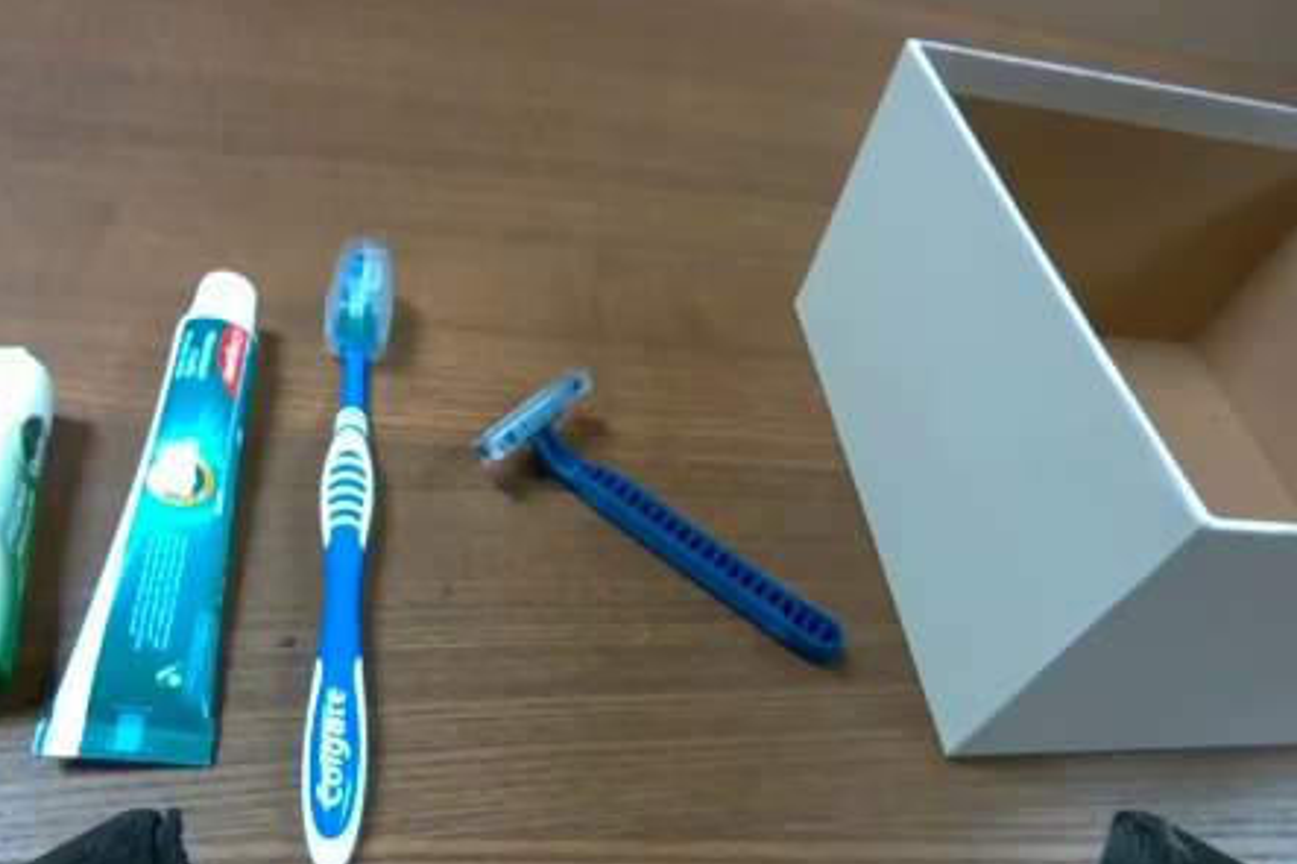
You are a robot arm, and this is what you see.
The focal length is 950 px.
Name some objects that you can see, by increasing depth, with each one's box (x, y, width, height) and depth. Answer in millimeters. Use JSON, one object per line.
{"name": "toothpaste tube", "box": [35, 272, 223, 495], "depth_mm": 206}
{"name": "blue disposable razor", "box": [474, 369, 369, 296], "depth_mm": 256}

